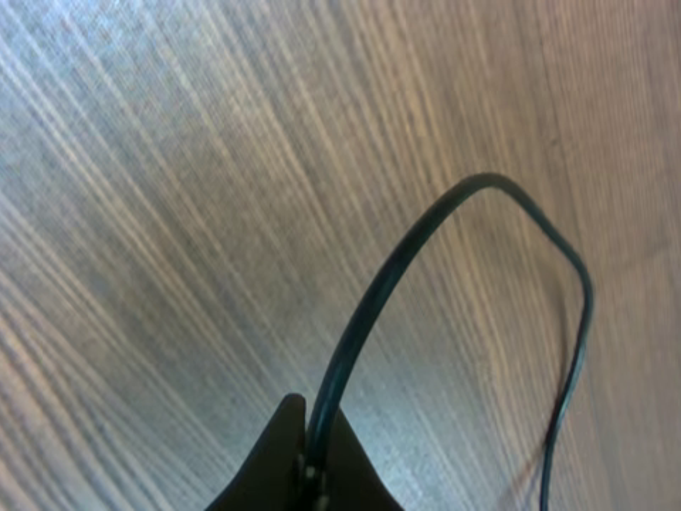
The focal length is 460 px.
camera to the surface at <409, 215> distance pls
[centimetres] about 15.5 cm
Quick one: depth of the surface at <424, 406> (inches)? about 7.2 in
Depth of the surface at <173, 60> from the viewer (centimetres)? about 11.8 cm
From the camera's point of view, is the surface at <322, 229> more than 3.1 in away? yep
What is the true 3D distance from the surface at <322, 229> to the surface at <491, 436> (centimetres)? about 12.3 cm
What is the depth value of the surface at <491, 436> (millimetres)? about 200 mm
